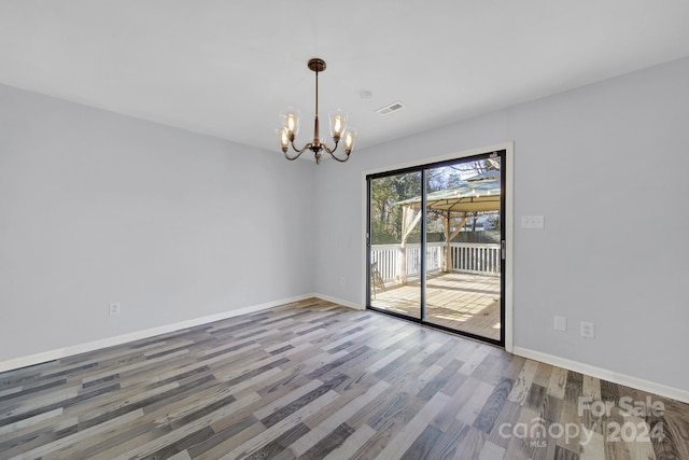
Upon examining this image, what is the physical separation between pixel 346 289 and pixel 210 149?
291 centimetres

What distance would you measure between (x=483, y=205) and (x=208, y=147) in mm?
3682

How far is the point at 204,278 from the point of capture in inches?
139

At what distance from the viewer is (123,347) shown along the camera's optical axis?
9.23ft

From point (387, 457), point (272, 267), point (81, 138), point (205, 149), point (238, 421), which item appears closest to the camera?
point (387, 457)

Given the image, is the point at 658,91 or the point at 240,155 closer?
the point at 658,91

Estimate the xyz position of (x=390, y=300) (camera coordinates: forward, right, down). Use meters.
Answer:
(4.36, 0.76, 1.17)

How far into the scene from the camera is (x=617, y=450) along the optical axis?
1.50 m

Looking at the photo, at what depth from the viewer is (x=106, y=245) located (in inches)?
112

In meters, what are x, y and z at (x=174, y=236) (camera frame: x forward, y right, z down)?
(3.30, -2.14, 0.08)

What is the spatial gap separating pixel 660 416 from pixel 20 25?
4.96 metres

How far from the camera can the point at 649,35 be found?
1.74 meters

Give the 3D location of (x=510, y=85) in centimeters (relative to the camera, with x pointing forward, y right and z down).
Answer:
(235, 149, -129)

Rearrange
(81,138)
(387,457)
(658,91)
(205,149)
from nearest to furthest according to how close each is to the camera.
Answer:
1. (387,457)
2. (658,91)
3. (81,138)
4. (205,149)

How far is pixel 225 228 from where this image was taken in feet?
12.3

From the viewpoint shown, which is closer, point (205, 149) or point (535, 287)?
point (535, 287)

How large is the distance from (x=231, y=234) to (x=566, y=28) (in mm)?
3985

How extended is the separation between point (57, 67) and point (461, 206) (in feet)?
13.8

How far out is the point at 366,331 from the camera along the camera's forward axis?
326 cm

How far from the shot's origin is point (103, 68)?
83.9 inches

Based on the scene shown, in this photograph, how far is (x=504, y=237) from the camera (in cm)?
280

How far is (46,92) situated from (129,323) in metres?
2.45

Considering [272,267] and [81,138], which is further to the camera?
[272,267]
